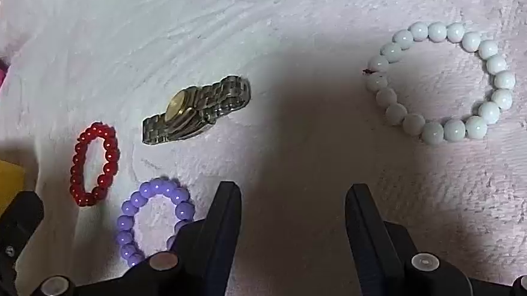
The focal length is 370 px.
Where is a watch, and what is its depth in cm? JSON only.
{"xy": [194, 109], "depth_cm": 19.4}
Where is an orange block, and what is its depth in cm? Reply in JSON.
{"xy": [4, 182], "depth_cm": 26.1}
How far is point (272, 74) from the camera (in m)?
0.20
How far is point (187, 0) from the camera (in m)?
0.27
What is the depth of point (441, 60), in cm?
15.9
